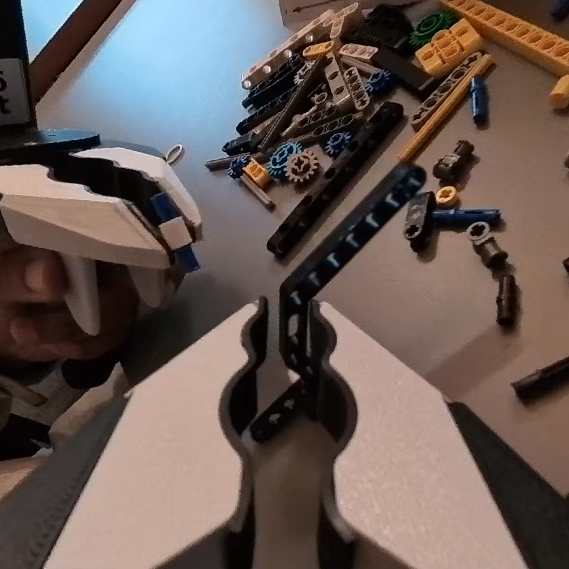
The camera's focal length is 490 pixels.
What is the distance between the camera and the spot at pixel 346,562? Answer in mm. 68 mm
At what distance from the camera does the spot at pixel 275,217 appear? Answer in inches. 9.9 in
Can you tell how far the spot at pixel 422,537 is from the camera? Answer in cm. 6.4 cm
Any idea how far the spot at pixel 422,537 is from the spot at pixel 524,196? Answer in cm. 14.0 cm
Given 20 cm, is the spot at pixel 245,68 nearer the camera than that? No
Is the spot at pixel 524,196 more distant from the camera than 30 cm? No
